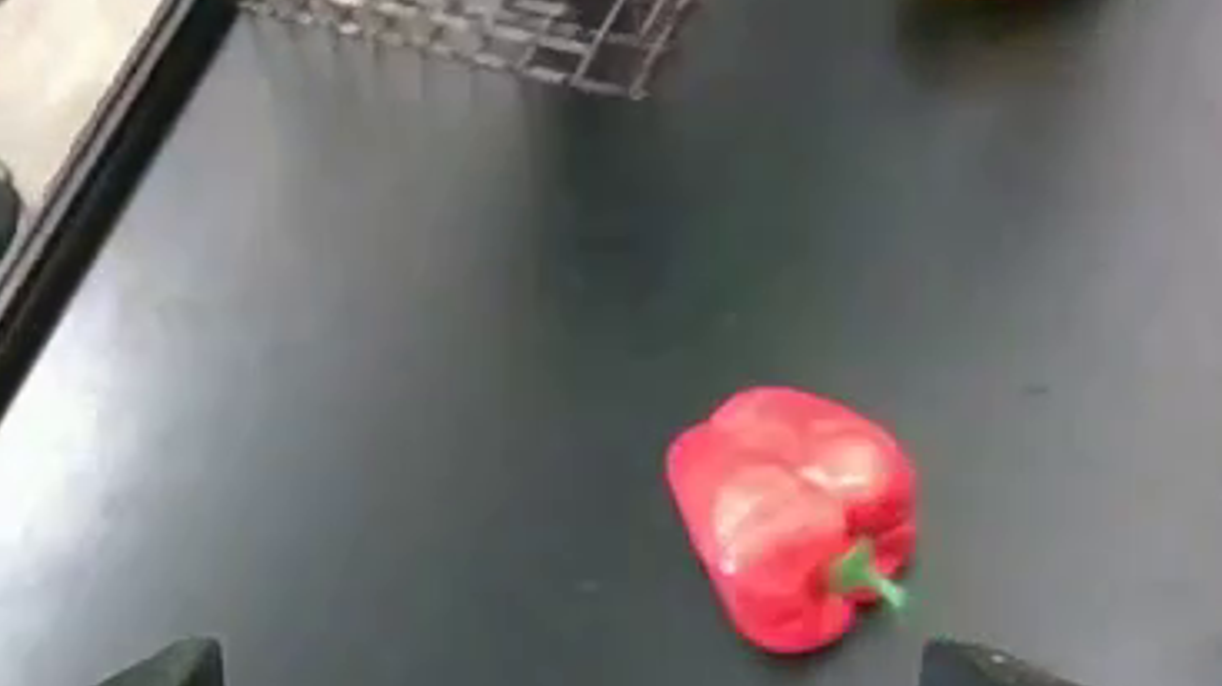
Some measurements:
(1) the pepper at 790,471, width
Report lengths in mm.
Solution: The pepper at 790,471: about 65 millimetres.
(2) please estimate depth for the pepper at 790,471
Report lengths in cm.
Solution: Looks like 31.5 centimetres.
